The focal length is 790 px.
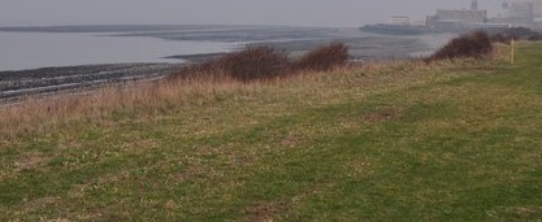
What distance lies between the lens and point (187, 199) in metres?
9.00

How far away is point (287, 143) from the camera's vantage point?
12.9 metres

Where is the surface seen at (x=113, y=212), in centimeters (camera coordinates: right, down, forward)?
(-168, 109, 839)

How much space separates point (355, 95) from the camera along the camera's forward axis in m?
20.9

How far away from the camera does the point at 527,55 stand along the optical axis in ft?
151

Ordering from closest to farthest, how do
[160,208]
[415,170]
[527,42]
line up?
[160,208], [415,170], [527,42]

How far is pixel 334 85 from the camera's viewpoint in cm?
2474

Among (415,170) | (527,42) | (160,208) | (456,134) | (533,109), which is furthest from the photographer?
(527,42)

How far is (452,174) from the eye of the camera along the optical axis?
1035 cm

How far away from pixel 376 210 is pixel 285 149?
397cm

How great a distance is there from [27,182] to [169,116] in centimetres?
692

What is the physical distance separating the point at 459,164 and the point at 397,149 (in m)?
1.32

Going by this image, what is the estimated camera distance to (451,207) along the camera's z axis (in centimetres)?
860

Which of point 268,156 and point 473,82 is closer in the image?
point 268,156

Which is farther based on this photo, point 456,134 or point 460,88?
point 460,88

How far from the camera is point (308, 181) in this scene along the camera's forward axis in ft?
32.9

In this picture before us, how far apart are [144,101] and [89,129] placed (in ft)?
15.1

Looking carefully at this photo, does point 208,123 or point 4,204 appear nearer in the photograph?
point 4,204

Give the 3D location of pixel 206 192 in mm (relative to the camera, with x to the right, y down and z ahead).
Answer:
(-770, 970, 9324)

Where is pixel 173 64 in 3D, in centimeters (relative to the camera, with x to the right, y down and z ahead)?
(-702, -337, 5685)

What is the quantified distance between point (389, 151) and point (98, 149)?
446 centimetres

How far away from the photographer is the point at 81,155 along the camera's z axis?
11.6 metres

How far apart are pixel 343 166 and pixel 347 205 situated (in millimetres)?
2209
